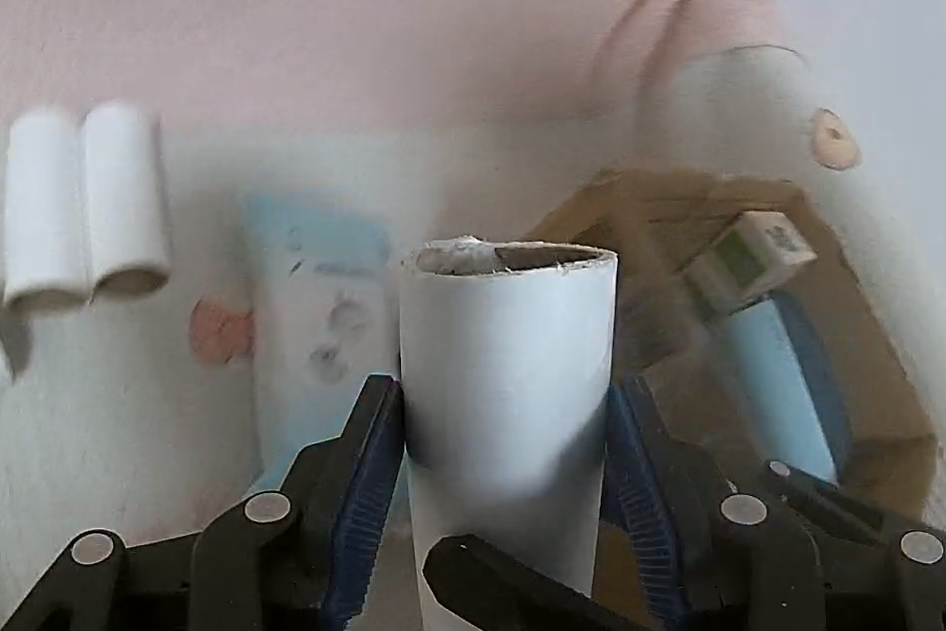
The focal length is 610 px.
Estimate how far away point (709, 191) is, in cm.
33.0
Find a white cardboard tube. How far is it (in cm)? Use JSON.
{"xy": [125, 195], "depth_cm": 25.6}
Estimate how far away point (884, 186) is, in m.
0.456
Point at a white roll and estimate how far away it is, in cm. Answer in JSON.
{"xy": [502, 329], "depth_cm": 10.0}
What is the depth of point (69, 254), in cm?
22.3
